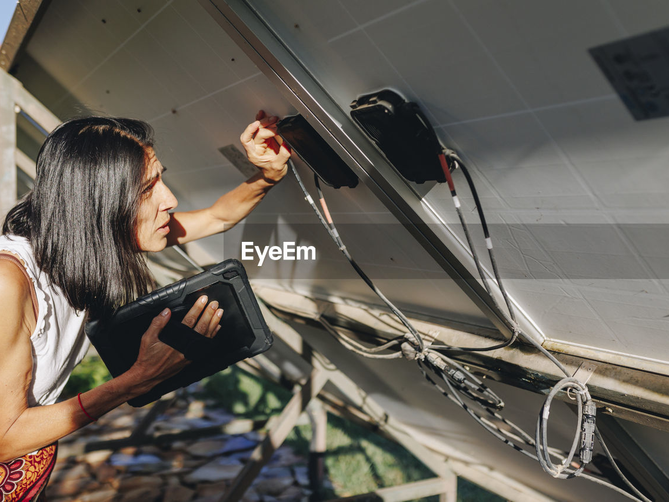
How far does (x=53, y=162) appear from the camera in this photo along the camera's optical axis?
1110 mm

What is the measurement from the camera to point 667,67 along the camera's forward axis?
0.60 m

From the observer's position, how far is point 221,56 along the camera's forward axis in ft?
4.06

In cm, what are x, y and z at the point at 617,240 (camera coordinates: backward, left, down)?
(-87, -54, -2)

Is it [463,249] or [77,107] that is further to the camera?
[77,107]

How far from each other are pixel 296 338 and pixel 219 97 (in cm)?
138

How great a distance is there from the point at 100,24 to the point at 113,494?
2755mm

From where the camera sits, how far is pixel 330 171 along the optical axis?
123 cm

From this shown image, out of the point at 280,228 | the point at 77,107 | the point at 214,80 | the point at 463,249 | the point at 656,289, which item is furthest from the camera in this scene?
the point at 77,107

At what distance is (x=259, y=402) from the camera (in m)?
4.17

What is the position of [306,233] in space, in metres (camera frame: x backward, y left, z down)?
(-1.72, 0.10, -0.06)

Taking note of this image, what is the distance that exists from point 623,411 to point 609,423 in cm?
18

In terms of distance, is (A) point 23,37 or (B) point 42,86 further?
(B) point 42,86

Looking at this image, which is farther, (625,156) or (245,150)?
(245,150)

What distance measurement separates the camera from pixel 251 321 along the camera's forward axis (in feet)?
4.10

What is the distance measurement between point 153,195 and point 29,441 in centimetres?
64

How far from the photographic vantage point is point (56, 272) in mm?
1102

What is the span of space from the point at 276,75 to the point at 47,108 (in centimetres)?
228

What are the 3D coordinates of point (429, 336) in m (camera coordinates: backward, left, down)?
(-1.52, -0.31, 0.29)

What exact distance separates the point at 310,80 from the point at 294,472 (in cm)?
309

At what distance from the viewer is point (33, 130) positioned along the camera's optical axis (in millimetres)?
3354

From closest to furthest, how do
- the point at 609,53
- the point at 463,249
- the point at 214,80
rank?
the point at 609,53
the point at 463,249
the point at 214,80

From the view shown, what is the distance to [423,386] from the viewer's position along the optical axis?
7.12ft
